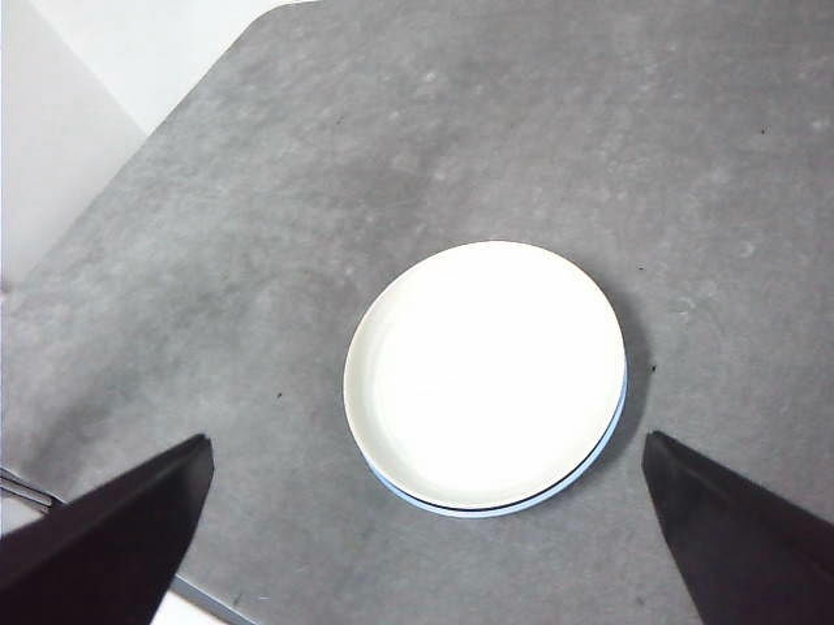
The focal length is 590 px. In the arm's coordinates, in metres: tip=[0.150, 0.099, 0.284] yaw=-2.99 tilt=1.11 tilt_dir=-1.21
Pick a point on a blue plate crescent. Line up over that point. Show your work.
Blue plate crescent: at (601, 445)
Where the gripper would land: below the picture
Gap right in the picture ≈ 0.014 m
Gap up in the picture ≈ 0.114 m
Picture right, in the arm's axes = (cos(yaw), sin(yaw)) = (cos(-2.99), sin(-2.99)) = (-0.989, -0.151)
Picture up, in the arm's axes = (-sin(yaw), cos(yaw)) = (0.151, -0.989)
Move = gap right * picture right + gap up * picture up = 0.014 * (-0.989, -0.151) + 0.114 * (0.151, -0.989) = (0.003, -0.115) m
New position = tip + move = (0.150, 0.099) + (0.003, -0.115) = (0.153, -0.016) m
Distance to move = sqrt(0.003^2 + (-0.115)^2) = 0.115 m
Lined up already (within 0.02 m)? 0.115 >= 0.02, so no
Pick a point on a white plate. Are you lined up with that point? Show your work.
White plate: at (484, 370)
Where the gripper would land: below the picture
Gap right in the picture ≈ -0.059 m
Gap up in the picture ≈ 0.191 m
Picture right, in the arm's axes = (cos(yaw), sin(yaw)) = (cos(-2.99), sin(-2.99)) = (-0.989, -0.151)
Picture up, in the arm's axes = (-sin(yaw), cos(yaw)) = (0.151, -0.989)
Move = gap right * picture right + gap up * picture up = -0.059 * (-0.989, -0.151) + 0.191 * (0.151, -0.989) = (0.087, -0.180) m
New position = tip + move = (0.150, 0.099) + (0.087, -0.180) = (0.237, -0.081) m
Distance to move = sqrt(0.087^2 + (-0.180)^2) = 0.200 m
Lined up (within 0.02 m)? 0.200 >= 0.02, so no
